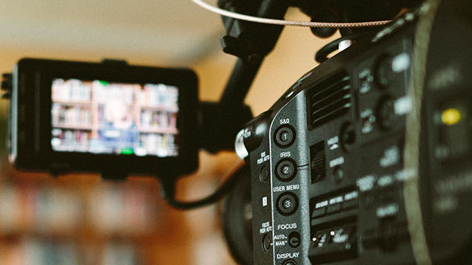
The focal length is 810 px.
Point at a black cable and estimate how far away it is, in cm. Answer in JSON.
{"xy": [205, 200], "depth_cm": 53.6}
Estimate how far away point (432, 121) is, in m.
0.352
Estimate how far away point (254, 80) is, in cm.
51.9
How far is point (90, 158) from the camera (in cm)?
51.8
